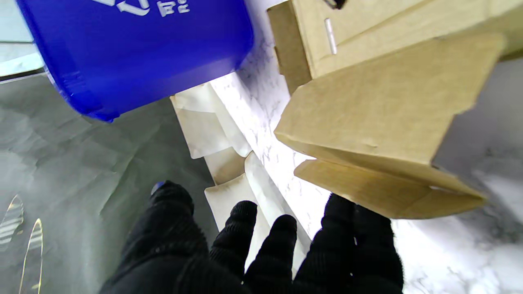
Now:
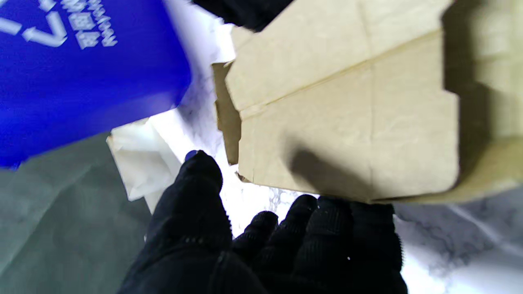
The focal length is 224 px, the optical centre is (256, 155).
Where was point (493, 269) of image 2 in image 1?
out of view
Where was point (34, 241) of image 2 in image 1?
[122, 182]
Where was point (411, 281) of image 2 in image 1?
[454, 251]
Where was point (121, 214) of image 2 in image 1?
[185, 167]
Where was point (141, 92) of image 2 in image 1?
[208, 59]
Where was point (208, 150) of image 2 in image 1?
[264, 115]
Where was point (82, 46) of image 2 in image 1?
[163, 14]
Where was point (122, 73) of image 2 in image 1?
[193, 40]
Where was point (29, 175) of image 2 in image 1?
[115, 129]
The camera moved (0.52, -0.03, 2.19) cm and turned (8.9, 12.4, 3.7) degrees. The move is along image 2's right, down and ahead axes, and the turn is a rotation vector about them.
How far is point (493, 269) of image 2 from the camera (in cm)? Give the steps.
Match in image 1: out of view, so can't triangulate
Depth by eye ~ 11.2 cm
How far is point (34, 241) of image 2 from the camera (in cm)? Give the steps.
Match in image 1: (122, 182)
Lens distortion: small
With the camera's turn undone = (122, 182) rotated by (-8.9, -12.4, -3.7) degrees = (41, 239)
Disparity in x = 41 - 34 = 7 px, too small to triangulate
Depth by eye ~ 54.6 cm
